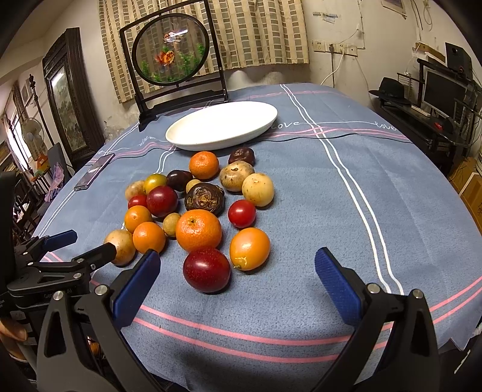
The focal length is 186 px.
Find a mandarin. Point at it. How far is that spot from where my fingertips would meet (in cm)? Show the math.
Where the fingertips would meet: at (240, 248), depth: about 12.9 cm
Mandarin: at (198, 230), depth: about 16.0 cm
Ahead = object depth - fingertip depth = 16.0 - 12.9 = 3.1 cm
Right of the fingertips: about -3.7 cm
Down from the fingertips: about -0.6 cm
Distance = sqrt(ahead^2 + right^2 + down^2) = sqrt(3.1^2 + (-3.7)^2 + (-0.6)^2) = 4.9 cm
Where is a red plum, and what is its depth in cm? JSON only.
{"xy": [207, 269], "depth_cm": 13.0}
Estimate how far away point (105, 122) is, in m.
1.321
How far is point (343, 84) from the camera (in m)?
0.973
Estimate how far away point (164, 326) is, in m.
0.117
